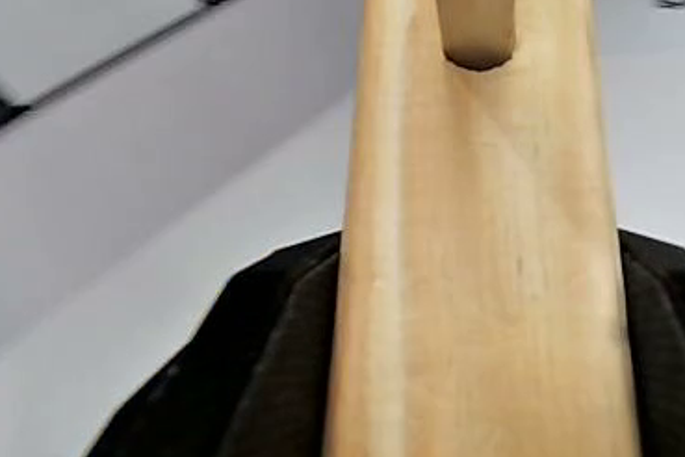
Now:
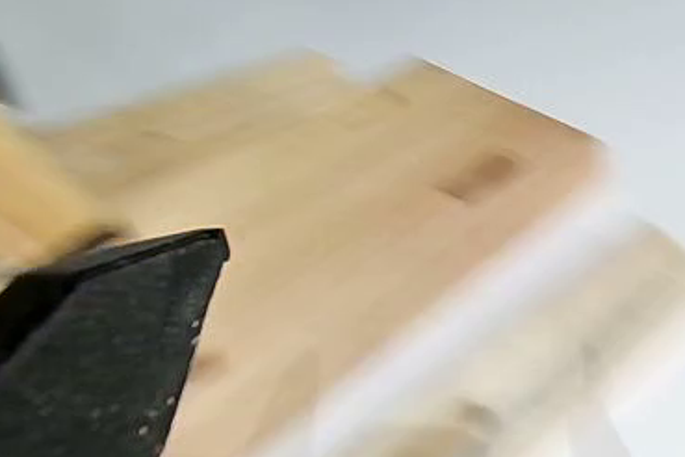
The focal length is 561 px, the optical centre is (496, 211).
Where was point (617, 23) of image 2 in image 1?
[668, 196]
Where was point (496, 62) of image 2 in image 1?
hidden
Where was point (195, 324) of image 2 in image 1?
on the gripper
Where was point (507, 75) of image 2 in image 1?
hidden
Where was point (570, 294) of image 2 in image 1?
out of view
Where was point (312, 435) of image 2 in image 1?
out of view
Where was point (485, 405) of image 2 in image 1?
out of view
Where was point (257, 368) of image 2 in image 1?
out of view
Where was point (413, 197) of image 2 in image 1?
out of view
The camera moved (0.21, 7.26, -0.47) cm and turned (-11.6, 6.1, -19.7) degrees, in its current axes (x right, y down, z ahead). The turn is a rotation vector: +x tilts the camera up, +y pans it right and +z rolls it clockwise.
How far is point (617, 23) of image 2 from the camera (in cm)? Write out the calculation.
Match in image 1: (668, 196)
Lens distortion: small
Corrected for the turn = (668, 196) rotated by (11.6, -6.1, 19.7) degrees = (622, 133)
Parallax in y = 133 - 23 = 110 px
Pixels from centre = 133 - 211 = -78 px
Depth = (focal length * move down - pixels from centre * move ahead) / parallax = (561 * 7.26 - (-78) * (-0.47)) / 110 = (4072.86 - 36.66) / 110 = 4036.2 / 110 = 36.7 cm
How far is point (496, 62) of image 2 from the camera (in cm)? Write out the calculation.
Match in image 1: hidden, so can't triangulate
Depth: about 34.2 cm
